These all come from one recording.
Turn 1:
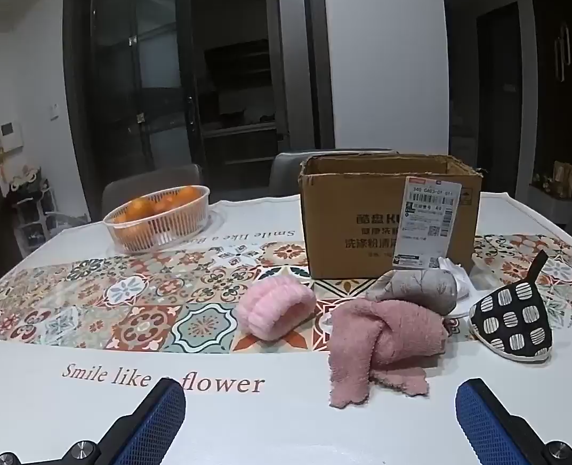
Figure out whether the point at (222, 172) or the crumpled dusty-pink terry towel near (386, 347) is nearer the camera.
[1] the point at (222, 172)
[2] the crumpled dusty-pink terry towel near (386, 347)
2
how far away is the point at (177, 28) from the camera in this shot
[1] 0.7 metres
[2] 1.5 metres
2
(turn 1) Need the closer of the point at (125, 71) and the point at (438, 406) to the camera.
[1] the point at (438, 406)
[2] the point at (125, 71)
1
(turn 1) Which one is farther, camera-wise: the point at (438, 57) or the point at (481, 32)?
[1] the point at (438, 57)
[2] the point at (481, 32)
2
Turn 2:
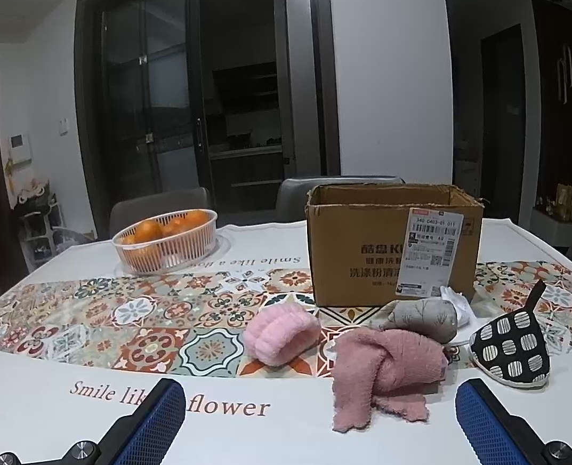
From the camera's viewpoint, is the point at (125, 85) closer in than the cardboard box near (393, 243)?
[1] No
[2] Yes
1
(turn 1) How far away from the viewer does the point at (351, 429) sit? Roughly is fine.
0.2 metres
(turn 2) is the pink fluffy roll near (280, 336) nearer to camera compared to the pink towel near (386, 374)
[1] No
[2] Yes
1
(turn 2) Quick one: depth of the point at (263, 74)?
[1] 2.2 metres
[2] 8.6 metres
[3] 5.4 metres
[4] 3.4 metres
4
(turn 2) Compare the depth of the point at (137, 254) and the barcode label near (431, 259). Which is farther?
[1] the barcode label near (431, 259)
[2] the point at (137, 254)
2
